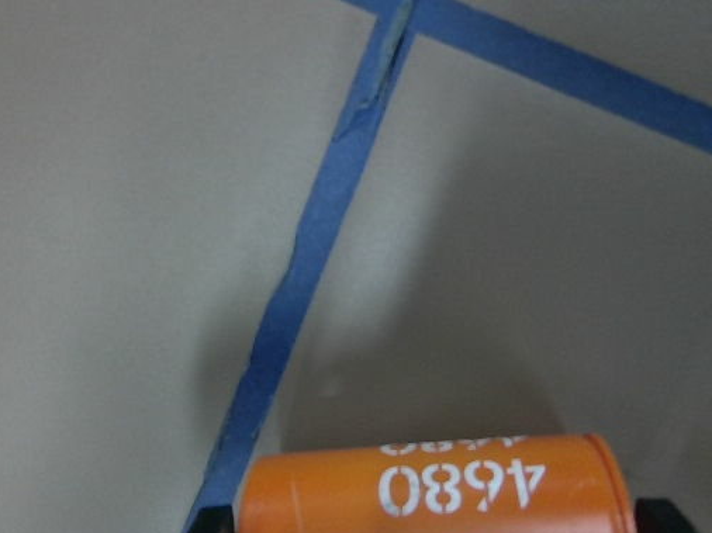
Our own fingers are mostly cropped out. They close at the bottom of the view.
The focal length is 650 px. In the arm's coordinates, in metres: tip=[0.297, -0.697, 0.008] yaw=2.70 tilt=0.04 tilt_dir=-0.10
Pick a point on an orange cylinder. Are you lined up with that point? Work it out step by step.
Orange cylinder: at (512, 526)
Spot straight below the gripper: (428, 517)
Offset right in the image ≈ 0.015 m
Offset up in the image ≈ 0.012 m
Image right, in the arm's axes = (cos(yaw), sin(yaw)) = (cos(2.70), sin(2.70)) = (-0.904, 0.427)
Image up, in the arm's axes = (-sin(yaw), cos(yaw)) = (-0.427, -0.904)
Move = offset right × image right + offset up × image up = 0.015 × (-0.904, 0.427) + 0.012 × (-0.427, -0.904) = (-0.019, -0.004) m
New position = tip + move = (0.297, -0.697) + (-0.019, -0.004) = (0.278, -0.701) m
Distance to move = √((-0.019)² + (-0.004)²) = 0.019 m
Lined up (within 0.02 m)? 0.019 < 0.02, so yes
